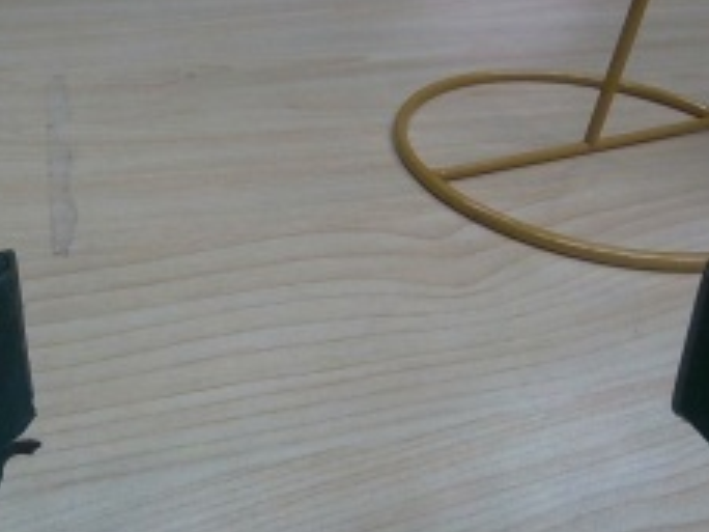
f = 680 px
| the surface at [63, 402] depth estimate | 15.9 cm |
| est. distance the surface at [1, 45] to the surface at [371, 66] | 19.8 cm |
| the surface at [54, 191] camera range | 23.3 cm |
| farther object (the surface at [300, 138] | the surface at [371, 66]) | the surface at [371, 66] |
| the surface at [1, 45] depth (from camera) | 34.3 cm |
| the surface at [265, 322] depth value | 18.9 cm |
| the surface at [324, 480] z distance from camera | 15.0 cm |
